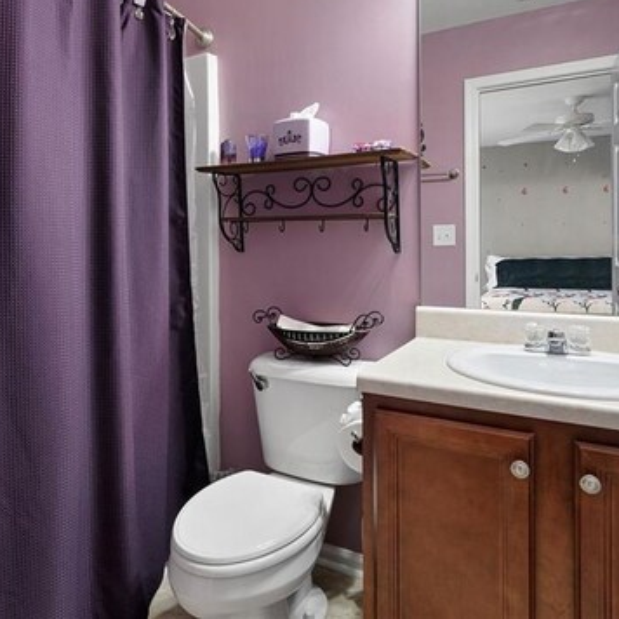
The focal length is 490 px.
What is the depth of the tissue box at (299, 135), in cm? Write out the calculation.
Endpoints: (270, 137), (330, 137)
Real size ~ 20.6 cm
Size in the image = 330 - 270 = 60 px
Distance from the camera = focal length * real size / size in the image = 490 * 20.6 / 60 = 168.2 cm
